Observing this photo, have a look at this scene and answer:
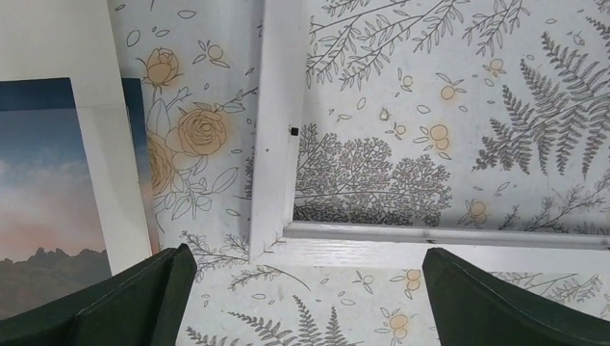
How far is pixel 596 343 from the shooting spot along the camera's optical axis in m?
0.059

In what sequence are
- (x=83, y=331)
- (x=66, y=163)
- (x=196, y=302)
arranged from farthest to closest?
(x=196, y=302), (x=66, y=163), (x=83, y=331)

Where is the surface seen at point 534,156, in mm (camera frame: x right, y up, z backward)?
(150, 11, -267)

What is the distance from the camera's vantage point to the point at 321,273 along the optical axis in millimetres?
267

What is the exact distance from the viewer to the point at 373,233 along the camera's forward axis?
0.243 meters

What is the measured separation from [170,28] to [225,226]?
11.4 cm

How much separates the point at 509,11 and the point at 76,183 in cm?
26.7

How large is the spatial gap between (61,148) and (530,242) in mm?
287

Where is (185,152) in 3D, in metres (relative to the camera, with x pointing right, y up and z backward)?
(-0.068, 0.011, -0.239)

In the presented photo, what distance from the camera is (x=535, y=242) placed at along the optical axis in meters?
0.262

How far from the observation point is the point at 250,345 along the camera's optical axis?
0.893 feet

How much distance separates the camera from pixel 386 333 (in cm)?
28.4

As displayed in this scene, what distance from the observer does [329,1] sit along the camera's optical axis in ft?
0.757

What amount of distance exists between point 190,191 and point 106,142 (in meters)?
0.052

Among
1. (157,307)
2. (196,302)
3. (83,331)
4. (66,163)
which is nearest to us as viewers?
(83,331)

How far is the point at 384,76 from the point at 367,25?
1.17 inches

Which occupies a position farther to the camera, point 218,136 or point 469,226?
point 469,226

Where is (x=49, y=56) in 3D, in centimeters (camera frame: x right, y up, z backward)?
(-13.1, 6.0, -21.8)

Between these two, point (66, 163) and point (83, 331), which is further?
point (66, 163)

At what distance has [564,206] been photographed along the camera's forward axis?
0.914 ft

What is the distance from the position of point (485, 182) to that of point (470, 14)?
10.3cm

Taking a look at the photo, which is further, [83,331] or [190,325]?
[190,325]

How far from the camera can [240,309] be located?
26.5 cm
